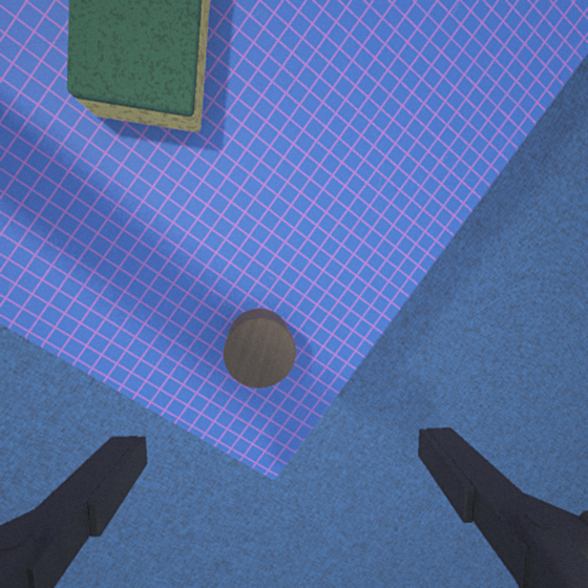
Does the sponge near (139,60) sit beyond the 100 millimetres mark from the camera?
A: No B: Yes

B

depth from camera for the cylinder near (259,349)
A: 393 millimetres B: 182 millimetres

B

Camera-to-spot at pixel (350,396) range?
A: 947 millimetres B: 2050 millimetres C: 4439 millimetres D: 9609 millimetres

A

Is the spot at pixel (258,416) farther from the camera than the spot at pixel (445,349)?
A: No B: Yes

A

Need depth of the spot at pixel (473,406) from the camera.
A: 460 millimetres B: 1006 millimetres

B

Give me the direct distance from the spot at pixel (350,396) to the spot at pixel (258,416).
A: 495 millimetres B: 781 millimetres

B

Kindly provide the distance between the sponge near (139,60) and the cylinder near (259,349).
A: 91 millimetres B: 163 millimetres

B

